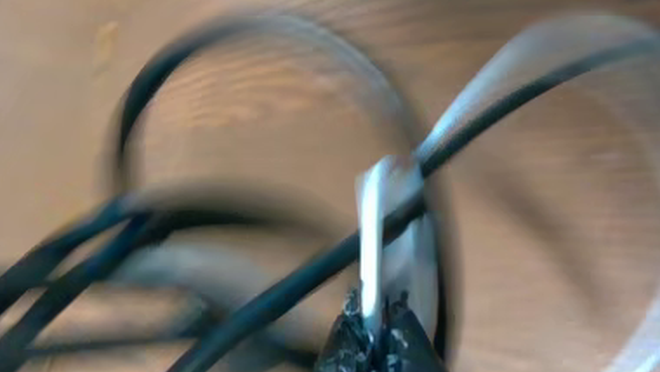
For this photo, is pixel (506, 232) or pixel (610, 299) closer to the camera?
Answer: Of pixel (506, 232) and pixel (610, 299), the one in front from the camera's view is pixel (610, 299).
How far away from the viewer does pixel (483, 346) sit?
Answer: Seen from the camera, pixel (483, 346) lies at a depth of 0.255 meters.
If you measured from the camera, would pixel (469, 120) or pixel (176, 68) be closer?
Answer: From the camera's viewpoint, the closer of pixel (469, 120) and pixel (176, 68) is pixel (469, 120).
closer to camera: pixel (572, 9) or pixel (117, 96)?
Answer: Of pixel (117, 96) and pixel (572, 9), the one nearer the lens is pixel (572, 9).
